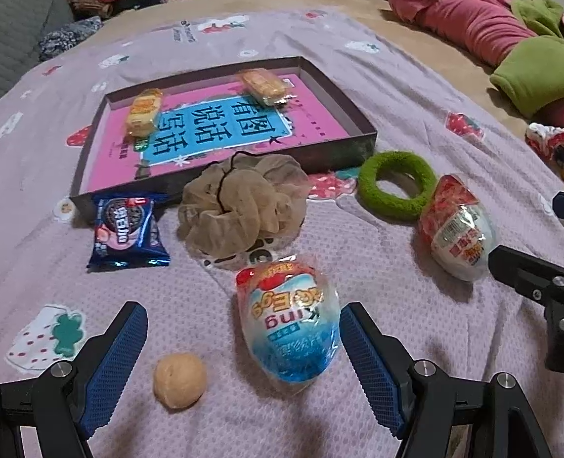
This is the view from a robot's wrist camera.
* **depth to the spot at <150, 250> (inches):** 9
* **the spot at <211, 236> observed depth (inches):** 9
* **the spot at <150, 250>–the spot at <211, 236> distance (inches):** 2
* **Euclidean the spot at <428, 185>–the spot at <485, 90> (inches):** 17
